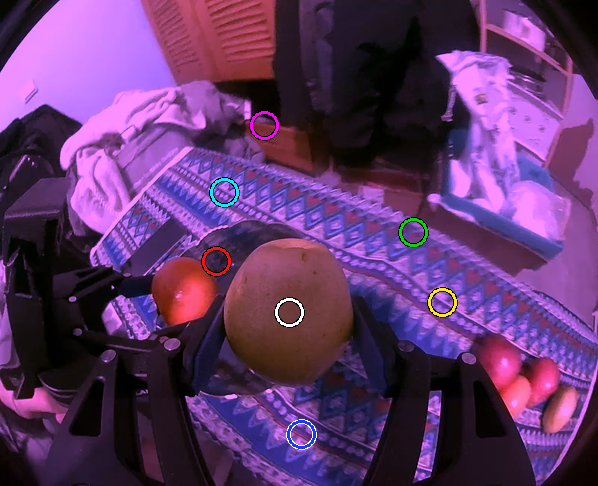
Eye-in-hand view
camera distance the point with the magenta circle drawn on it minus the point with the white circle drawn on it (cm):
75
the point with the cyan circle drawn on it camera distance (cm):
43
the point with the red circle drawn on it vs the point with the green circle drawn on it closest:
point with the green circle drawn on it
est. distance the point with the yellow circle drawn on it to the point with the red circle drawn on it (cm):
33
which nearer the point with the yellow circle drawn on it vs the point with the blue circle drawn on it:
point with the blue circle drawn on it
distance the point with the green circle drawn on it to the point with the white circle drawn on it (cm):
27
